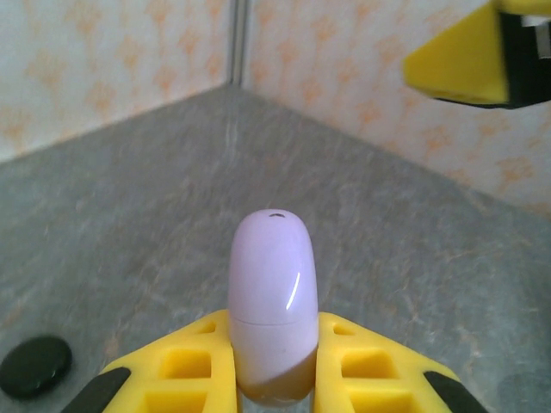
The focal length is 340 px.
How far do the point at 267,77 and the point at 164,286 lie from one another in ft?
1.948

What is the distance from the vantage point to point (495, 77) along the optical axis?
0.191 m

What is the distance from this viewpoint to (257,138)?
0.615m

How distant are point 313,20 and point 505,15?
55.3 cm

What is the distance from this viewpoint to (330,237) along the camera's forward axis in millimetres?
447

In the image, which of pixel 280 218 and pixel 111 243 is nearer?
pixel 280 218

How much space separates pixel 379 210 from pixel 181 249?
0.291m

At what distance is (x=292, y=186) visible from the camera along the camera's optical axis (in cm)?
52.1

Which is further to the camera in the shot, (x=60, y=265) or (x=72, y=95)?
(x=72, y=95)

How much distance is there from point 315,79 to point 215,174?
356mm

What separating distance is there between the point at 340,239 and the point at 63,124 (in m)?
0.477

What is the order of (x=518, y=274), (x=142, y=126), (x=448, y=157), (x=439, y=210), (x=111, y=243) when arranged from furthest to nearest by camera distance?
(x=448, y=157) > (x=142, y=126) > (x=439, y=210) > (x=518, y=274) > (x=111, y=243)

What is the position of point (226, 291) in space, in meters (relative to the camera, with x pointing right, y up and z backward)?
(-0.048, -0.090, -0.363)

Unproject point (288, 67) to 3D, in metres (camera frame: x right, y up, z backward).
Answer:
(0.039, 0.310, -0.750)

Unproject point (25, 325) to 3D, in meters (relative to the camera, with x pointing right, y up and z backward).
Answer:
(-0.224, -0.108, -0.305)

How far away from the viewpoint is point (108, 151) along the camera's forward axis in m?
0.527

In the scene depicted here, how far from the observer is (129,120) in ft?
1.990

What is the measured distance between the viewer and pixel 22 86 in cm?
47.8

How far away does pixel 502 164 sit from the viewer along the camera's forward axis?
59.6 centimetres

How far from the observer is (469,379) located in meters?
0.324

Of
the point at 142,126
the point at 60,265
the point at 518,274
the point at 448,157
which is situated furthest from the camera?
the point at 448,157

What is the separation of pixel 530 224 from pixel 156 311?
22.31 inches

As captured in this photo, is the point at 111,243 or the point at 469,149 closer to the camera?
the point at 111,243
